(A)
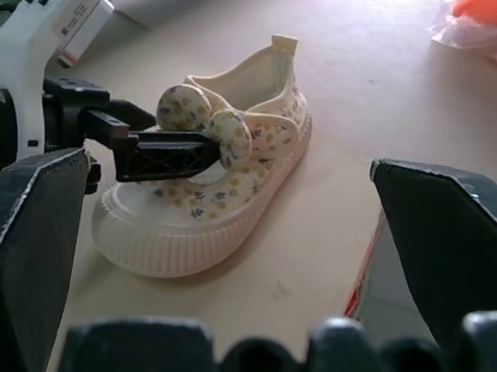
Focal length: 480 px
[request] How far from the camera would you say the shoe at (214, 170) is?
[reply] Approximately 26.9 cm.
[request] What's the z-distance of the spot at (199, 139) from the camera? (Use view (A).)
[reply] Approximately 26.0 cm.
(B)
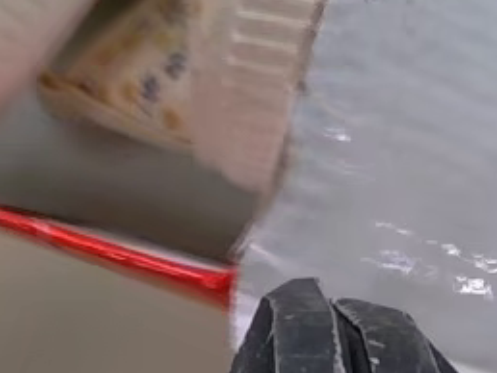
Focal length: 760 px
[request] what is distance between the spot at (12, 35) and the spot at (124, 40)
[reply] Approximately 2.3 cm.
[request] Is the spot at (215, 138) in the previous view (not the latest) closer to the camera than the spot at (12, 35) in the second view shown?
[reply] No.
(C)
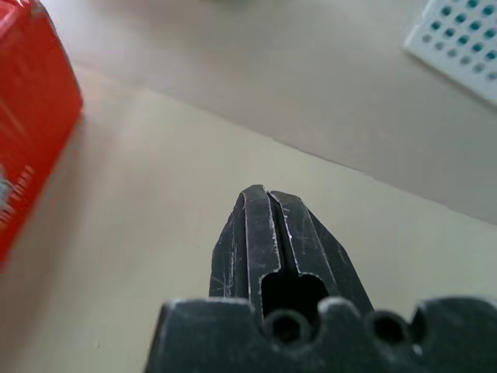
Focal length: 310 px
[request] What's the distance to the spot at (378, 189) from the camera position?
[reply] Approximately 16.5 cm.
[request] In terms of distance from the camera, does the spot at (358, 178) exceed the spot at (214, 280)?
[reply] Yes.
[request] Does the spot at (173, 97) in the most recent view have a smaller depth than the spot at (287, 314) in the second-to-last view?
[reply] No.
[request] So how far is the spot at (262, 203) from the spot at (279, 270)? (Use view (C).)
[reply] Approximately 2.0 cm.
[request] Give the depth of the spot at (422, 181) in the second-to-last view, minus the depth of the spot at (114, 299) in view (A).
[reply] -13.9 cm.
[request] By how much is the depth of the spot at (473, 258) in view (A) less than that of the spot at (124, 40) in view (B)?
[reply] 9.0 cm.
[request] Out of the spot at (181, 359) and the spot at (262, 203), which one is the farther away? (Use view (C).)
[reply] The spot at (262, 203).
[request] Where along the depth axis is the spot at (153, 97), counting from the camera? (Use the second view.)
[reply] Approximately 15.9 cm.
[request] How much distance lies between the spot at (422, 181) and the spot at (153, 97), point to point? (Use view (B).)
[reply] Approximately 6.8 cm.
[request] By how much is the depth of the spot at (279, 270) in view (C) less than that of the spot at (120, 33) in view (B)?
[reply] 10.5 cm.
